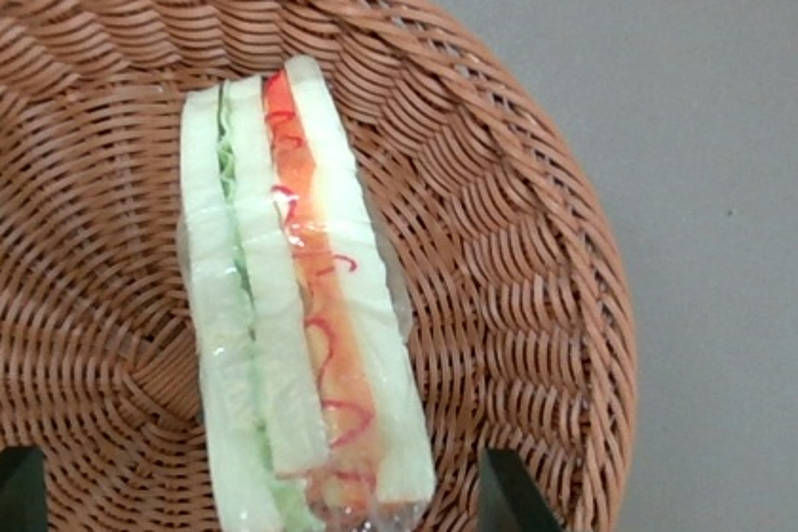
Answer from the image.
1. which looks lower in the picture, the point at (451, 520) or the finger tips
the point at (451, 520)
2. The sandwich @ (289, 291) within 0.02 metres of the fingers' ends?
no
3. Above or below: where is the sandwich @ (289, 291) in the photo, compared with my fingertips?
above
